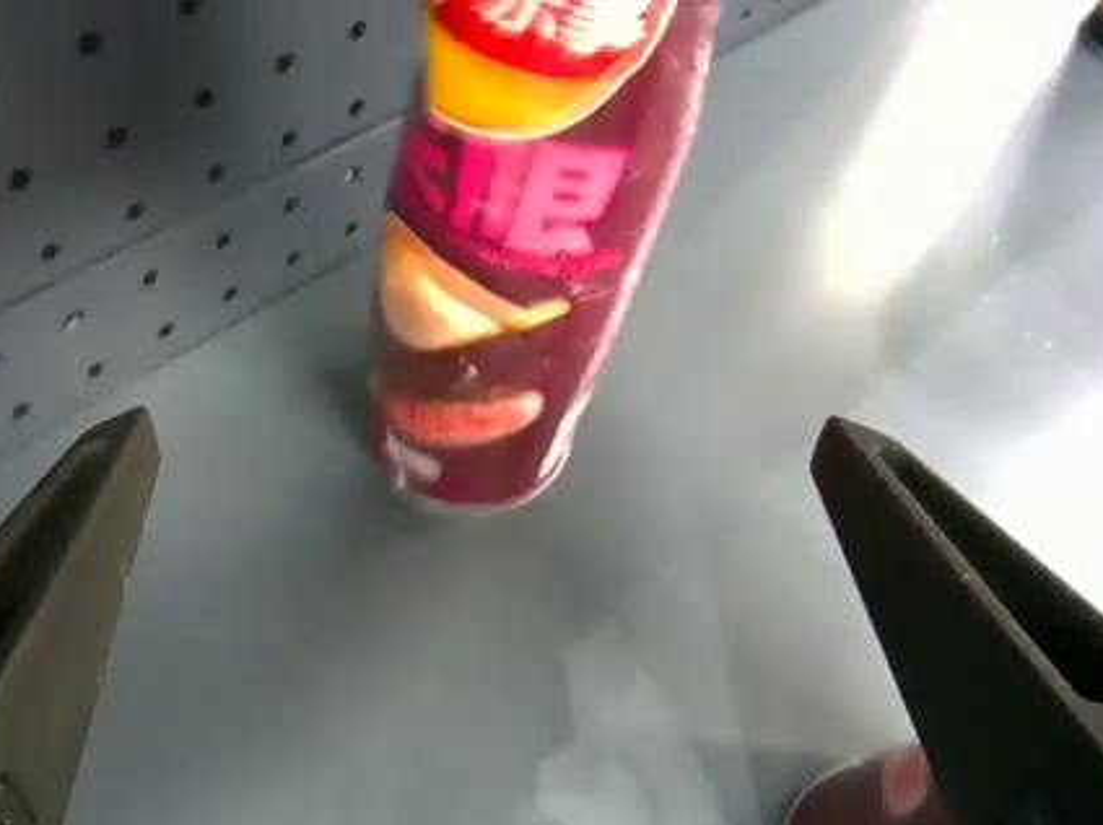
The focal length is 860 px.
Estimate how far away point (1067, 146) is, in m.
0.39
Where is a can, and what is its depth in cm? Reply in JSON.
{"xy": [551, 118], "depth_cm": 13.8}
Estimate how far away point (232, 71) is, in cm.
22.5
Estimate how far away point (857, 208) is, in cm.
35.0
